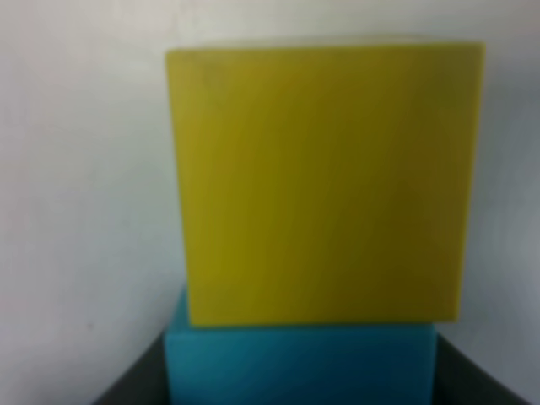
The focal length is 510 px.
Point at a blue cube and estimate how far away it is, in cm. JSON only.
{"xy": [299, 371], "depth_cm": 8.5}
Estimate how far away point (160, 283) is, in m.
0.107
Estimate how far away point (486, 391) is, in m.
0.097
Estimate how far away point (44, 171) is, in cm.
10.0
